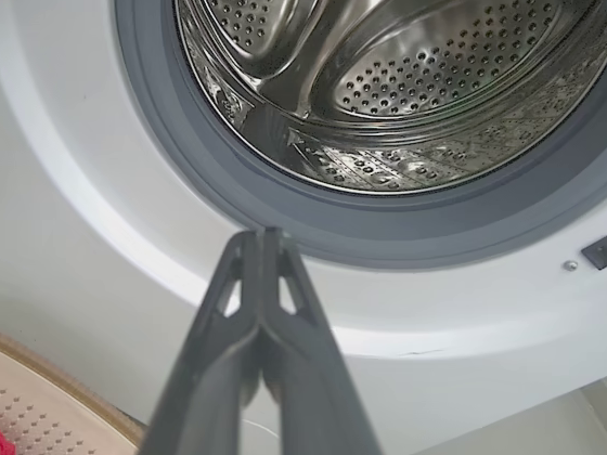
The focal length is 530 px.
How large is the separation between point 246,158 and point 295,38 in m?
0.340

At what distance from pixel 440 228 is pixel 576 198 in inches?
3.58

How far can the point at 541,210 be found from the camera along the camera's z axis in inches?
14.52

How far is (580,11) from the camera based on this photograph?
651 millimetres

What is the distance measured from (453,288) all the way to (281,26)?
44.4 centimetres

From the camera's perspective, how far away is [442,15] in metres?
0.665

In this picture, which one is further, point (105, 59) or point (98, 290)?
point (98, 290)

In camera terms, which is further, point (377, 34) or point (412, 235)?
point (377, 34)

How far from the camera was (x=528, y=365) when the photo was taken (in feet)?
1.414

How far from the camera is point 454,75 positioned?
2.334ft

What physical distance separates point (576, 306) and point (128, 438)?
1.173 feet

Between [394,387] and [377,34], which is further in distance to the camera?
[377,34]

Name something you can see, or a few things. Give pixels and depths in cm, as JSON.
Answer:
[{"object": "drum", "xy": [403, 21], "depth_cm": 67.2}]

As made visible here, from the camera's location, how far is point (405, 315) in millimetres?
443

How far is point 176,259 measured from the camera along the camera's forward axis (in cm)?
43.6

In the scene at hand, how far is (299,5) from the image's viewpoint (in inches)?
26.76

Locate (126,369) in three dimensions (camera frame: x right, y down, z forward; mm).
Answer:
(-173, 139, 515)

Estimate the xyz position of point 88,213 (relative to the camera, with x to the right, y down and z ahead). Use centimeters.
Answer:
(-16.5, -1.0, 40.0)
